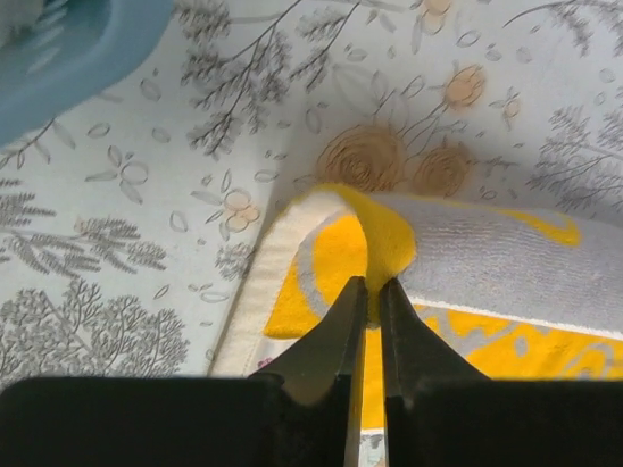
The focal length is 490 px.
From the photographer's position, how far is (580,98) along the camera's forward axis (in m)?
0.22

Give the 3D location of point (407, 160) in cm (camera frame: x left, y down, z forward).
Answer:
(-4.2, -3.2, 20.8)

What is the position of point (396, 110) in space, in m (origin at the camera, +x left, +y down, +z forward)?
(-0.035, -0.050, 0.194)

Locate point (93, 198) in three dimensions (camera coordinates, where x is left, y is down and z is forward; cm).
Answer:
(7.2, -1.2, 17.6)

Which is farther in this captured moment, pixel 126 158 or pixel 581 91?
pixel 581 91

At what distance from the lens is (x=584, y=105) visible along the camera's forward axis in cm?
22.4

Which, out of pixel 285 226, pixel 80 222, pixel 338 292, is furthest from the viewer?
pixel 338 292

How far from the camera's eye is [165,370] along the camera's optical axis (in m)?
0.22

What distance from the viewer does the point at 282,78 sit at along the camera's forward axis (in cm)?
17.4

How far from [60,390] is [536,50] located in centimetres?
21.9

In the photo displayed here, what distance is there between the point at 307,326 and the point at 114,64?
0.577 ft

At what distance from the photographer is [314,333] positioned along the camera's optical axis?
9.9cm

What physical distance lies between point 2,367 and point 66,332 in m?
0.03

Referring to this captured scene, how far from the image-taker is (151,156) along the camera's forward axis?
175 millimetres

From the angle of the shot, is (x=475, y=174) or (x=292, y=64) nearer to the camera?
(x=292, y=64)

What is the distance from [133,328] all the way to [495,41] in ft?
0.62

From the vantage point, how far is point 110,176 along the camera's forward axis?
0.17 meters

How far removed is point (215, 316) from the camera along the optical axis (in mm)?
218

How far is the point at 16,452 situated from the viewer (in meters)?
0.04

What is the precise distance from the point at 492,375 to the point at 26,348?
252 mm

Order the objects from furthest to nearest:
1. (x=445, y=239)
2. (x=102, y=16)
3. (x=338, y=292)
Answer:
(x=338, y=292), (x=445, y=239), (x=102, y=16)

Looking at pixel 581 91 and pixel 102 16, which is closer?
pixel 102 16

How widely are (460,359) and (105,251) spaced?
145mm
